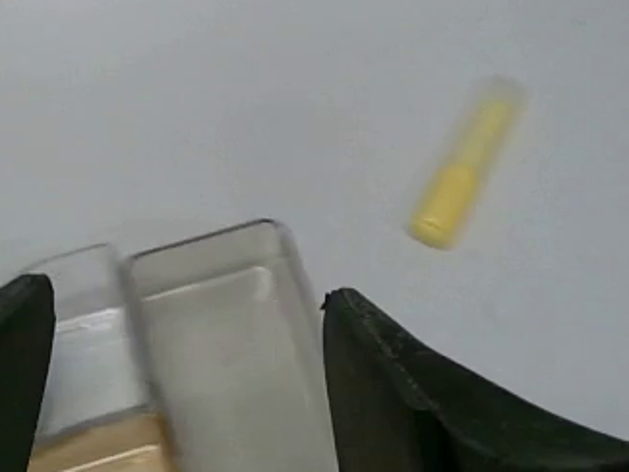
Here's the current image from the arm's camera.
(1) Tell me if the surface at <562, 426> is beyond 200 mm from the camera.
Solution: no
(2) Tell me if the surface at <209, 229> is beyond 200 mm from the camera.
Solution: yes
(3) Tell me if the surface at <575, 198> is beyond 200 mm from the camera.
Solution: yes
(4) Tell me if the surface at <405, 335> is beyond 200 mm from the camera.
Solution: no
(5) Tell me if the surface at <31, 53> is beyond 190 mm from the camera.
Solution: yes
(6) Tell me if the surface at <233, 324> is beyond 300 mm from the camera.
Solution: yes
